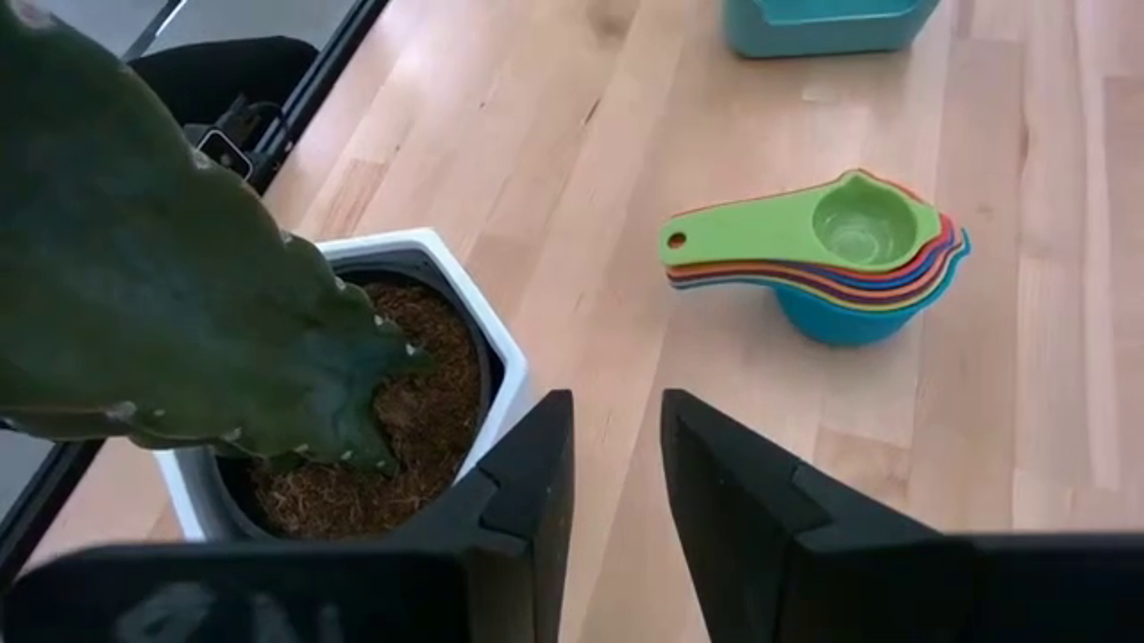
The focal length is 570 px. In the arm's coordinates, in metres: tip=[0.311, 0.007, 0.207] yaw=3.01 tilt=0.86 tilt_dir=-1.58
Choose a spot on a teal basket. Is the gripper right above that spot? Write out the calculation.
Teal basket: at (776, 27)
Going straight down, the gripper lands at: (648, 546)
Gap right in the image ≈ 0.112 m
Gap up in the image ≈ 0.336 m
Image right, in the arm's axes = (cos(yaw), sin(yaw)) = (cos(3.01), sin(3.01)) = (-0.991, 0.131)
Image up, in the arm's axes = (-sin(yaw), cos(yaw)) = (-0.131, -0.991)
Move = gap right × image right + gap up × image up = 0.112 × (-0.991, 0.131) + 0.336 × (-0.131, -0.991) = (-0.155, -0.318) m
New position = tip + move = (0.311, 0.007) + (-0.155, -0.318) = (0.156, -0.311) m
Distance to move = √((-0.155)² + (-0.318)²) = 0.354 m
Lined up (within 0.02 m)? 0.354 ≥ 0.02, so no
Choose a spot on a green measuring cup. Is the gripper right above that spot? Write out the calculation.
Green measuring cup: at (851, 224)
Going straight down, the gripper lands at: (648, 546)
Gap right in the image ≈ 0.112 m
Gap up in the image ≈ 0.142 m
Image right, in the arm's axes = (cos(yaw), sin(yaw)) = (cos(3.01), sin(3.01)) = (-0.991, 0.131)
Image up, in the arm's axes = (-sin(yaw), cos(yaw)) = (-0.131, -0.991)
Move = gap right × image right + gap up × image up = 0.112 × (-0.991, 0.131) + 0.142 × (-0.131, -0.991) = (-0.130, -0.126) m
New position = tip + move = (0.311, 0.007) + (-0.130, -0.126) = (0.181, -0.119) m
Distance to move = √((-0.130)² + (-0.126)²) = 0.181 m
Lined up (within 0.02 m)? 0.181 ≥ 0.02, so no
